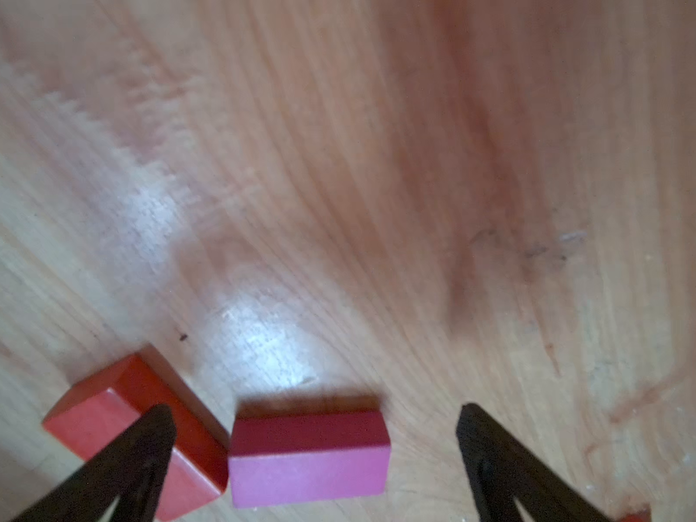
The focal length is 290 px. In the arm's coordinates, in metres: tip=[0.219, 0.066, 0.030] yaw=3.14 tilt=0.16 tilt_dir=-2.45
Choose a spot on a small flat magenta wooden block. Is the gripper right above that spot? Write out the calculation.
Small flat magenta wooden block: at (309, 456)
Where the gripper would land: (307, 376)
Gap right in the picture ≈ -0.002 m
Gap up in the picture ≈ -0.023 m
Picture right, in the arm's axes = (cos(yaw), sin(yaw)) = (cos(3.14), sin(3.14)) = (-1.000, 0.002)
Picture up, in the arm's axes = (-sin(yaw), cos(yaw)) = (-0.002, -1.000)
Move = gap right * picture right + gap up * picture up = -0.002 * (-1.000, 0.002) + (-0.023) * (-0.002, -1.000) = (0.002, 0.023) m
Goal = tip + move = (0.219, 0.066) + (0.002, 0.023) = (0.221, 0.089) m
Length of the move = sqrt(0.002^2 + 0.023^2) = 0.023 m
Lined up (within 0.02 m)? 0.023 >= 0.02, so no
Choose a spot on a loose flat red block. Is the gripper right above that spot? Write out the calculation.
Loose flat red block: at (103, 420)
Where the gripper would land: (307, 376)
Gap right in the picture ≈ -0.067 m
Gap up in the picture ≈ 0.002 m
Picture right, in the arm's axes = (cos(yaw), sin(yaw)) = (cos(3.14), sin(3.14)) = (-1.000, 0.002)
Picture up, in the arm's axes = (-sin(yaw), cos(yaw)) = (-0.002, -1.000)
Move = gap right * picture right + gap up * picture up = -0.067 * (-1.000, 0.002) + 0.002 * (-0.002, -1.000) = (0.067, -0.002) m
Goal = tip + move = (0.219, 0.066) + (0.067, -0.002) = (0.286, 0.064) m
Length of the move = sqrt(0.067^2 + (-0.002)^2) = 0.067 m
Lined up (within 0.02 m)? 0.067 >= 0.02, so no
